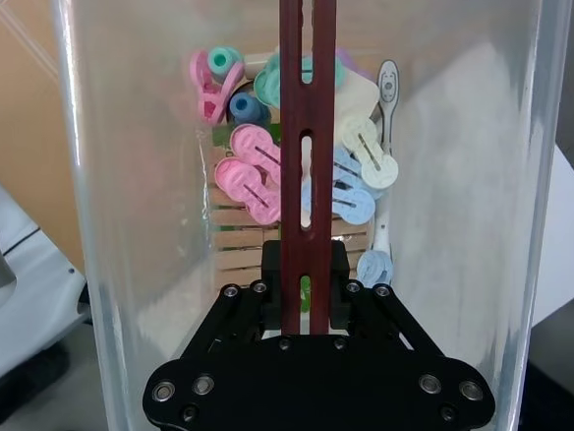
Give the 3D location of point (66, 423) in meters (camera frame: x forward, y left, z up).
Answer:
(1.055, 0.618, -0.582)

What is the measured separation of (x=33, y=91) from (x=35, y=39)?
56 millimetres

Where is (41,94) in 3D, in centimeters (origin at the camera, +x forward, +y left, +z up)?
(43.3, 28.3, 13.9)

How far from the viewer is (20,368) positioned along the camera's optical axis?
0.931 m

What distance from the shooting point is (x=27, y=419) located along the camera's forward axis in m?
1.050

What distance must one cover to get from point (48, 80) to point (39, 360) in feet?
2.725

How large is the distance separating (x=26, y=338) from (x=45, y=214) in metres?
0.437

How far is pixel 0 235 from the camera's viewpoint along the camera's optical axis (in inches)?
22.78

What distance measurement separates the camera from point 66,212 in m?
0.458

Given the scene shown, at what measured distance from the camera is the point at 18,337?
73.9cm

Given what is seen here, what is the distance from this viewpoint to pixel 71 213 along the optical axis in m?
0.458

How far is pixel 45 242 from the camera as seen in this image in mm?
601

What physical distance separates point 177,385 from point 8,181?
46.4cm

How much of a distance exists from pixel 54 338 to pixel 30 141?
520mm

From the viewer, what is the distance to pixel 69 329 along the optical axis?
0.812 meters

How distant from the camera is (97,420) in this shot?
1054 millimetres

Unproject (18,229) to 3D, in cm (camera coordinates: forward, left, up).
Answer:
(58.8, 42.2, -2.2)
